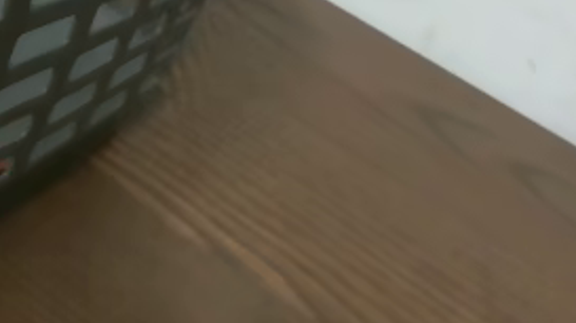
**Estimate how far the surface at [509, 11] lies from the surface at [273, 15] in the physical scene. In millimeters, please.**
approximately 202 mm

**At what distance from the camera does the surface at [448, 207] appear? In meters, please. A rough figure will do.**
approximately 0.45 m

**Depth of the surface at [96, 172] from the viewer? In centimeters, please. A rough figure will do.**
approximately 35 cm

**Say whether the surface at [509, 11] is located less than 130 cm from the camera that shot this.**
yes

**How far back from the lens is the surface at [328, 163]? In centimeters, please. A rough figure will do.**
approximately 43 cm

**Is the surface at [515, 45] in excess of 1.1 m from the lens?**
no

